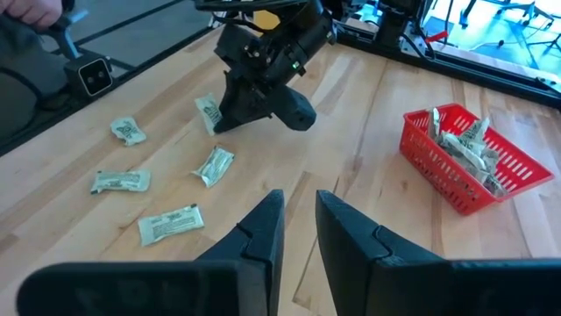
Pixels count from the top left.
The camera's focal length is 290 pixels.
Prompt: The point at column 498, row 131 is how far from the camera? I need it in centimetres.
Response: 49 cm.

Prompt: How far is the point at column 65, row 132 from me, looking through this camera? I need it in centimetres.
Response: 36 cm.

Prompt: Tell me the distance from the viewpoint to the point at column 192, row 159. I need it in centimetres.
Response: 36 cm.

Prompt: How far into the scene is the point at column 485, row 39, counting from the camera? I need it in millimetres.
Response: 3052 mm.

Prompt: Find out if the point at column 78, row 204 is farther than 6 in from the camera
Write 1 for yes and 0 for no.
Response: 1

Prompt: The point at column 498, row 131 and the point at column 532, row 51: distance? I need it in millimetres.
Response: 3542 mm.

